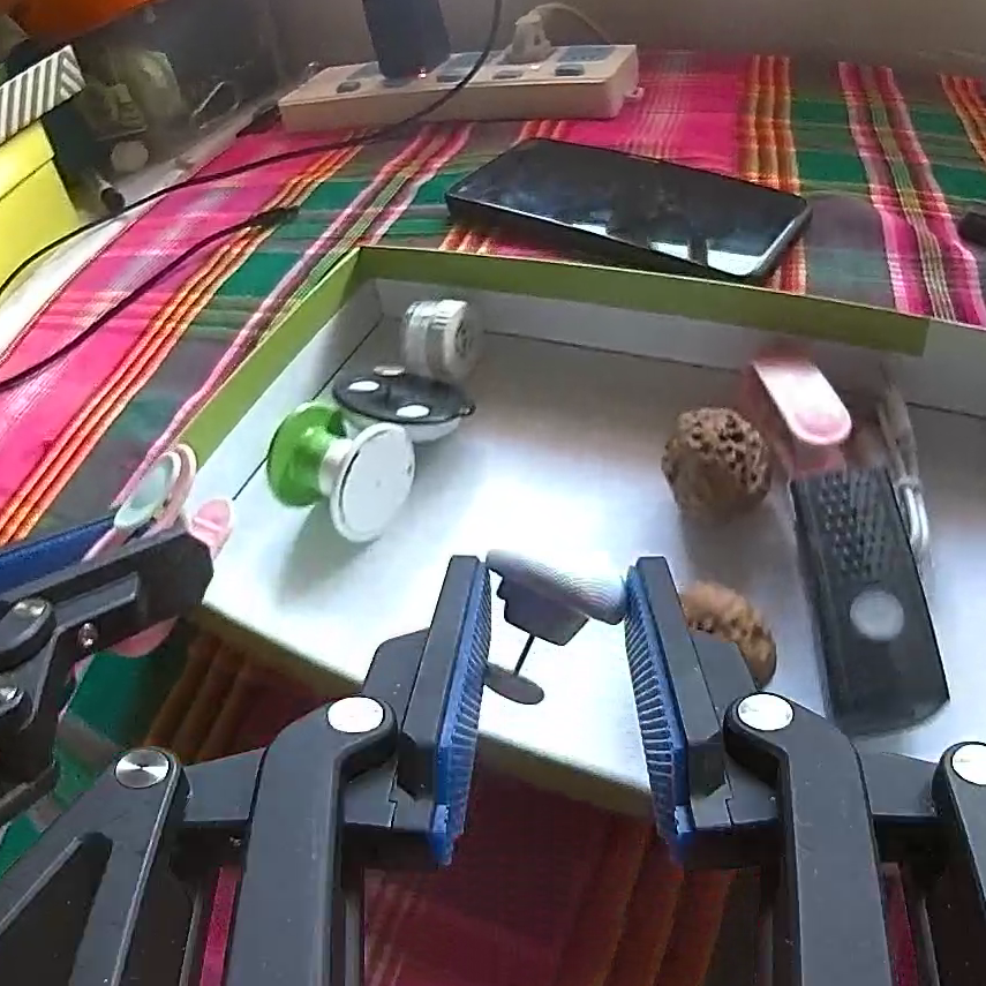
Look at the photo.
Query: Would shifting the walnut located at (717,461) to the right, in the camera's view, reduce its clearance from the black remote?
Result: Yes
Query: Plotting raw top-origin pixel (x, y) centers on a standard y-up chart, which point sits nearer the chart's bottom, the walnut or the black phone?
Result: The black phone
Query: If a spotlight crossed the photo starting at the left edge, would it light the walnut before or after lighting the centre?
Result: After
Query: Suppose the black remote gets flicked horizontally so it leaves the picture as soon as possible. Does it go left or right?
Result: Right
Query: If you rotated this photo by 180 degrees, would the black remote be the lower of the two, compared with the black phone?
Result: No
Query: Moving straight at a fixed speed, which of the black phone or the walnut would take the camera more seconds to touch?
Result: The black phone
